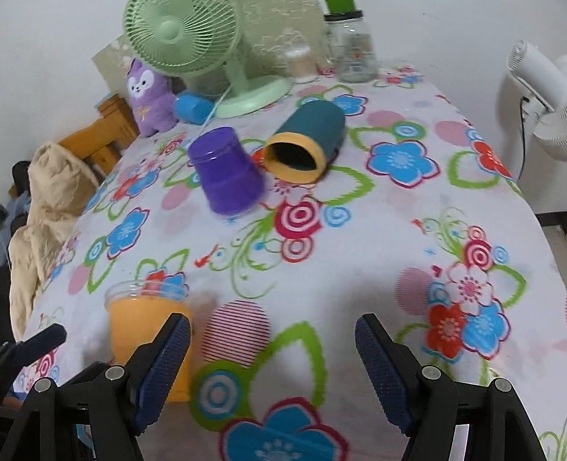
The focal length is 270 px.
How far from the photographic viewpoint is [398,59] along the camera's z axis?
0.500 m

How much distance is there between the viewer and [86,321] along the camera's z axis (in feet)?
0.837

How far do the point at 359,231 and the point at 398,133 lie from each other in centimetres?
16.6

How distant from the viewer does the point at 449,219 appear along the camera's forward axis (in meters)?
0.206

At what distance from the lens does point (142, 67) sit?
1.655 feet

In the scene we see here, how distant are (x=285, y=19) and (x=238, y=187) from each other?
473mm

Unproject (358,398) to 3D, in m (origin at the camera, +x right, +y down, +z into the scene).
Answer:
(0.048, 0.104, 0.142)

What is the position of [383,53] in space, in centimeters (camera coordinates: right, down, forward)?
(23.2, -40.9, 49.7)

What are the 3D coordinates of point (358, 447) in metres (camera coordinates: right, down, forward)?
(0.047, 0.129, 0.120)

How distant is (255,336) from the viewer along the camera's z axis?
0.193 meters

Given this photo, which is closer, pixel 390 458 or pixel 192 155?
pixel 390 458

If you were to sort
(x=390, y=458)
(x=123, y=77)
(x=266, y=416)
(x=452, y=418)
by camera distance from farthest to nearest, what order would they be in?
(x=123, y=77), (x=266, y=416), (x=390, y=458), (x=452, y=418)

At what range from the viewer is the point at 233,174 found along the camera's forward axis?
0.255m

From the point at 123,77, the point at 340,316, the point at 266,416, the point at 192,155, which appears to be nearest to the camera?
the point at 266,416

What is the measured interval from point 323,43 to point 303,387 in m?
0.632

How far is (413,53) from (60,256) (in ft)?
2.851

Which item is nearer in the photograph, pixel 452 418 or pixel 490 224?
pixel 452 418

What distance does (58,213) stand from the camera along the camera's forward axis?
65.6 cm

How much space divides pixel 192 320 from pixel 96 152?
0.798 metres

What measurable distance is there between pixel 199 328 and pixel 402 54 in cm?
66.7

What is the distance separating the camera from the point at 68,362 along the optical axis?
22.0 cm

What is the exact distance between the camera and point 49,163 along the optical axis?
61.4 centimetres

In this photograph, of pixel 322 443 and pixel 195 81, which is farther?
pixel 195 81
